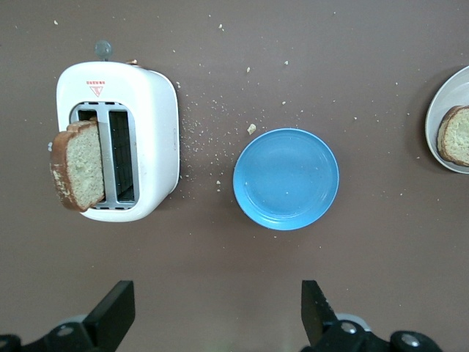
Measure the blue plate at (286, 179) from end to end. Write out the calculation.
Physical size: about 19.5 cm
Endpoints: (234, 179), (338, 179)
Size in the image = 338 - 234 = 104 px
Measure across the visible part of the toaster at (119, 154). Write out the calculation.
Physical size: about 21.5 cm
Endpoints: (114, 62), (123, 221)
Size in the image = sqrt((123 - 114)^2 + (221 - 62)^2) = 159 px
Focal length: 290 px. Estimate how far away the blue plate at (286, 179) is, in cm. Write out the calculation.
Distance = focal length * physical size / size in the image = 290 * 19.5 / 104 = 54.4 cm
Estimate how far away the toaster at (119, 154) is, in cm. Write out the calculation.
Distance = focal length * physical size / size in the image = 290 * 21.5 / 159 = 39.2 cm
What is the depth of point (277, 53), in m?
0.497
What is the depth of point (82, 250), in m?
0.601
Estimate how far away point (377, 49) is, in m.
0.493
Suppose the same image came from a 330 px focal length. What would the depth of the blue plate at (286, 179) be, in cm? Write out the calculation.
Distance = focal length * physical size / size in the image = 330 * 19.5 / 104 = 61.9 cm
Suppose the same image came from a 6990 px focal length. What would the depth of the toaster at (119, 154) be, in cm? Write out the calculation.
Distance = focal length * physical size / size in the image = 6990 * 21.5 / 159 = 945.2 cm
